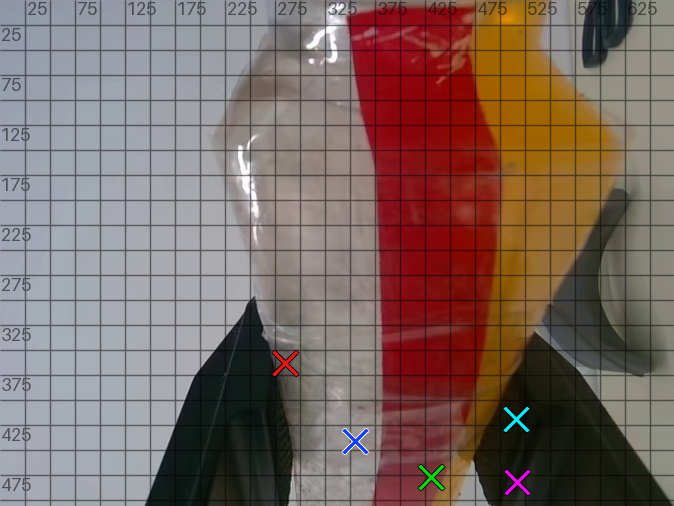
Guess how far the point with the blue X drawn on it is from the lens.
~6.9 cm
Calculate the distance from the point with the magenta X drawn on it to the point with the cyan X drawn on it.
~1.1 cm
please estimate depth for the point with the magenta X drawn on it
~6.6 cm
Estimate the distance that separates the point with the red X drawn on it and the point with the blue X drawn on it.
~1.8 cm
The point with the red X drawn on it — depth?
~6.6 cm
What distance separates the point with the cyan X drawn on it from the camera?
~6.4 cm
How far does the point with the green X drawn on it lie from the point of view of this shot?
~7.4 cm
